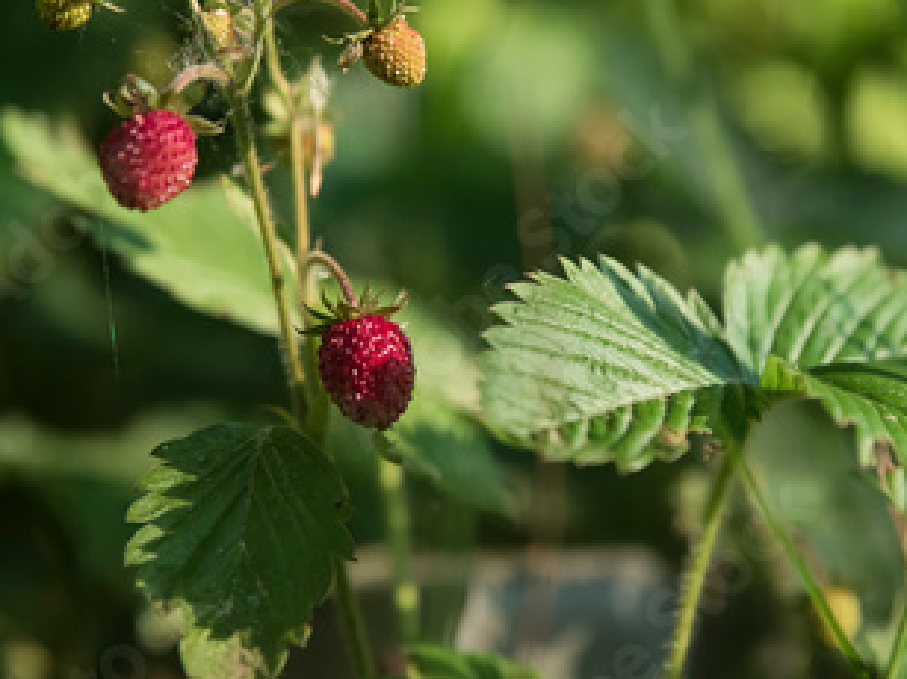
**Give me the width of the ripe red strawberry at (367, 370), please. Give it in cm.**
About 1.2 centimetres.

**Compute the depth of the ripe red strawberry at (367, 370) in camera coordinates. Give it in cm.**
About 25.1 centimetres.

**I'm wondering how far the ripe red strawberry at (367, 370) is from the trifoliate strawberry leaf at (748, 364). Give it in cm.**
About 5.3 centimetres.

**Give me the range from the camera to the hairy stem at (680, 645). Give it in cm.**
About 28.1 centimetres.

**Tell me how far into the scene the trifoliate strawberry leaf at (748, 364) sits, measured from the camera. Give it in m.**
About 0.282 metres.

